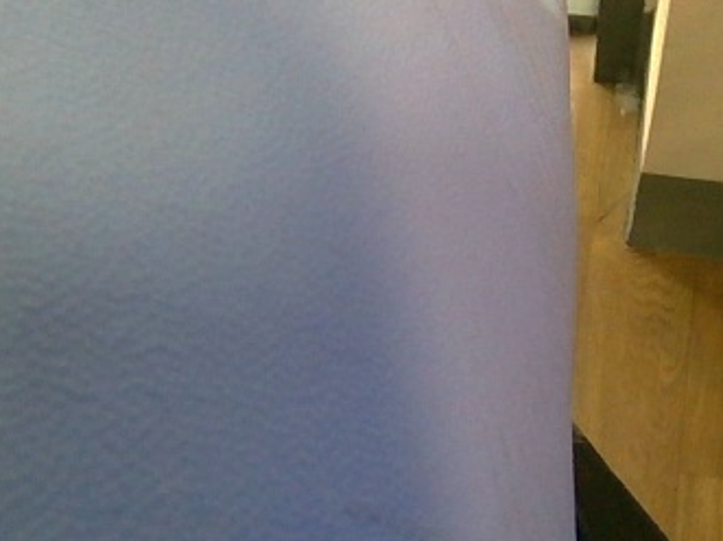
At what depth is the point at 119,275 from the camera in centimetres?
6.5

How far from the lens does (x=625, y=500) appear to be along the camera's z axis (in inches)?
3.07

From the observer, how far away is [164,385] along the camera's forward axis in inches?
2.51

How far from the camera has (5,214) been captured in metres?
0.065

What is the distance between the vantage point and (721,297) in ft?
2.369

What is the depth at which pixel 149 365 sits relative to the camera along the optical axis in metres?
0.064

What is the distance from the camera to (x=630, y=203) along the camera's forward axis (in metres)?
0.786

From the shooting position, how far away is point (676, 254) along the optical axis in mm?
753

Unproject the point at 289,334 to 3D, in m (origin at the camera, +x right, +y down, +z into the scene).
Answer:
(-0.005, 0.005, 0.065)

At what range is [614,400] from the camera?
2.261ft
